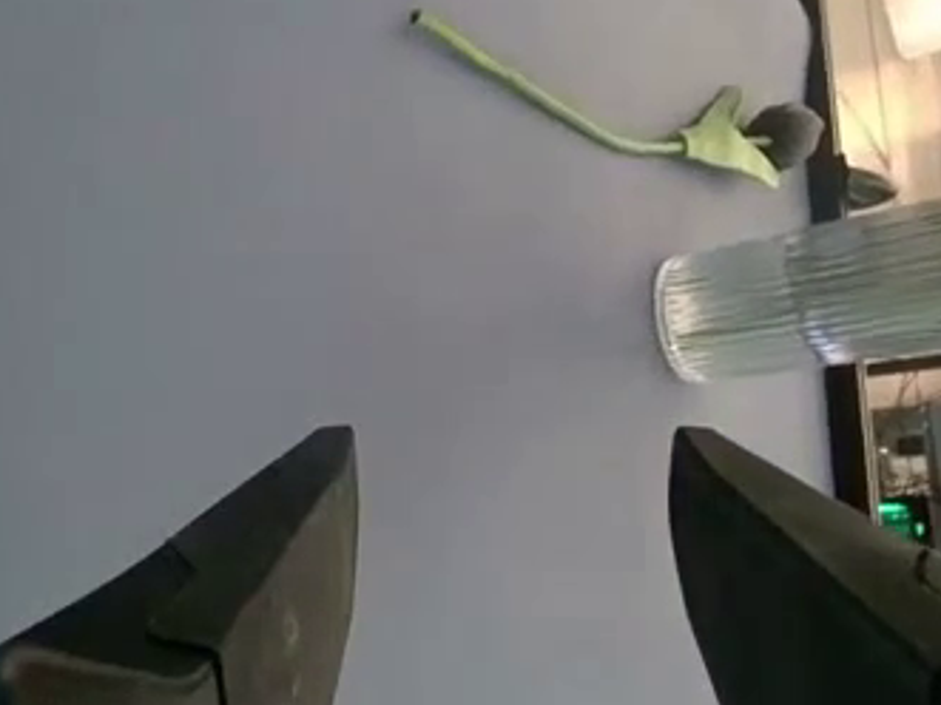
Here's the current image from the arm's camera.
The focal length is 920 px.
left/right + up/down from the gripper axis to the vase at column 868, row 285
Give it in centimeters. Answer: The in-plane displacement from the gripper axis to the vase at column 868, row 285 amounts to 14.2 centimeters to the right and 4.7 centimeters down.
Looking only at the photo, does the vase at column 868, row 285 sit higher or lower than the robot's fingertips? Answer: The vase at column 868, row 285 is higher in the photo.
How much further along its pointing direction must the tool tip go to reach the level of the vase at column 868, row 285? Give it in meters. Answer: About 0.207 meters along the axis.
